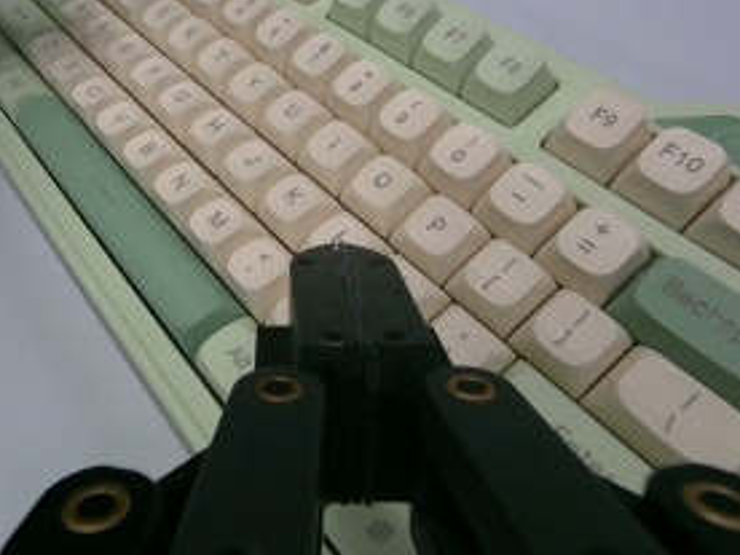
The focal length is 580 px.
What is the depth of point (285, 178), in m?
0.159
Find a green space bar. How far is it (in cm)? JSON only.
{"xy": [189, 301], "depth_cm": 14.5}
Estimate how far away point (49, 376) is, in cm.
17.4
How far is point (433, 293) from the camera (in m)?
0.132
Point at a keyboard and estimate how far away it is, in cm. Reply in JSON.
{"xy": [242, 105], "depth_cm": 17.7}
